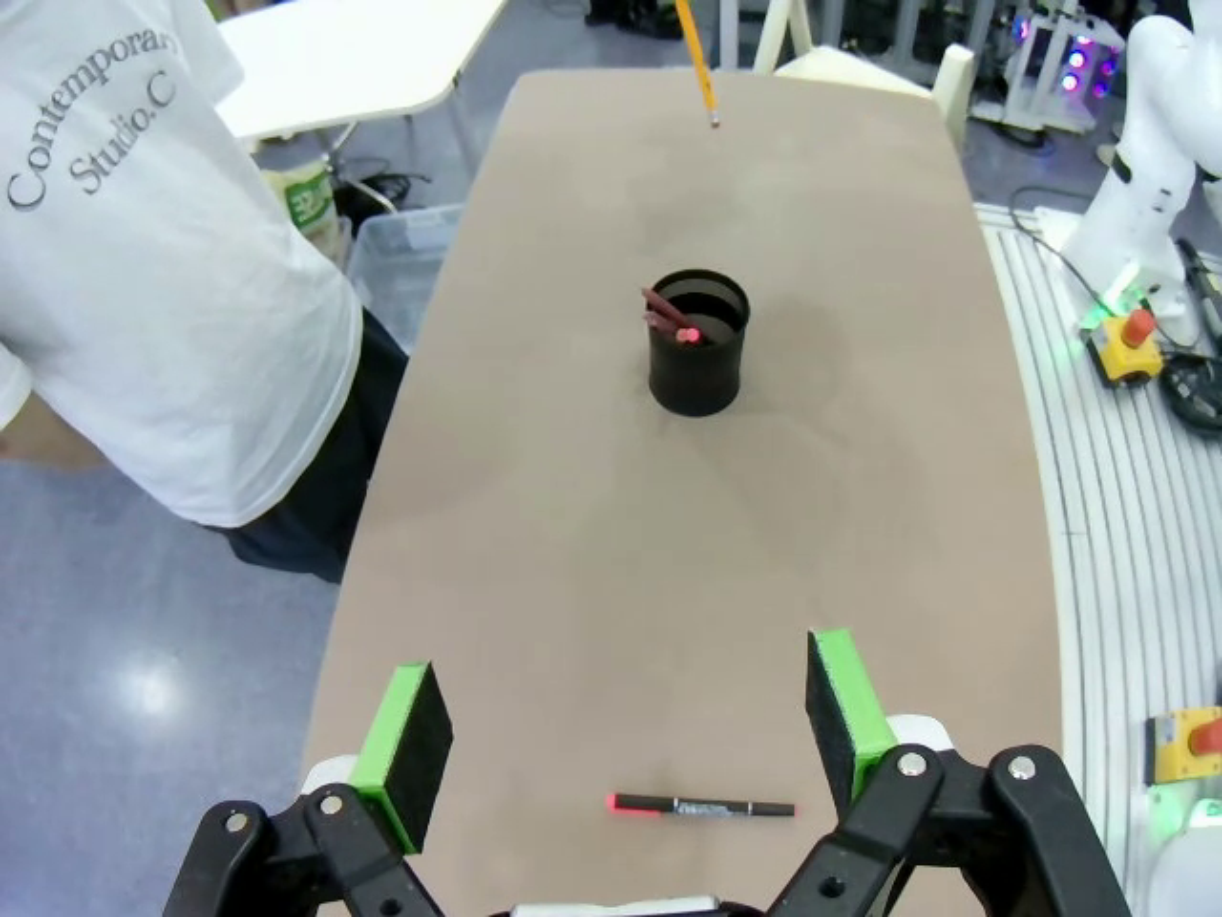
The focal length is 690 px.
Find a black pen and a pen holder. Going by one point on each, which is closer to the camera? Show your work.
Black pen: pixel (699, 805), depth ≈ 44.3 cm
Pen holder: pixel (695, 375), depth ≈ 54.6 cm
Depths: 44.3 < 54.6
Closer: black pen
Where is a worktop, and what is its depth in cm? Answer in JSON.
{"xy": [764, 574], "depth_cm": 53.0}
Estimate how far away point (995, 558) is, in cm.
51.8
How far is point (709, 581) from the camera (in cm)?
53.0
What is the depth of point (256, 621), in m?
1.512
